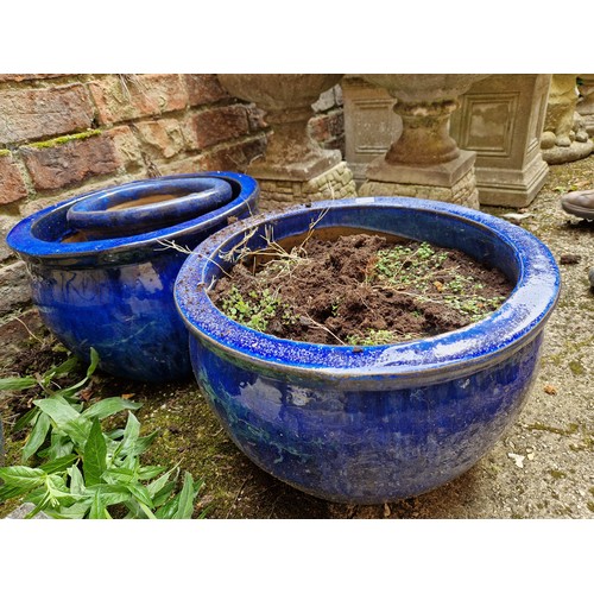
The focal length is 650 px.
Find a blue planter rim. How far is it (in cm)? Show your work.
Location: (378, 358)
Edge pixels: (182, 315), (556, 301)
Span in pixels = √((556 - 182)² + (315 - 301)²) = 374 px
Physical span ≈ 48.1 cm
Depth = focal length × physical span / span in pixels = 650 × 48.1 / 374 = 83.6 cm
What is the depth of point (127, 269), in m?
1.160
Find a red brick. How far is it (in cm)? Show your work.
Location: (70, 162)
Edge pixels: (29, 170), (115, 152)
Span in pixels = √((115 - 29)² + (170 - 152)²) = 88 px
Physical span ≈ 20.0 cm
Depth = focal length × physical span / span in pixels = 650 × 20.0 / 88 = 147.7 cm
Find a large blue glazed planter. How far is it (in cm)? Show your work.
Location: (371, 386)
Edge pixels: (203, 390), (542, 329)
Span in pixels = √((542 - 203)² + (390 - 329)²) = 344 px
Physical span ≈ 45.7 cm
Depth = focal length × physical span / span in pixels = 650 × 45.7 / 344 = 86.4 cm
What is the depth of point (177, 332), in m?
1.244
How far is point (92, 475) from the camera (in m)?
1.027
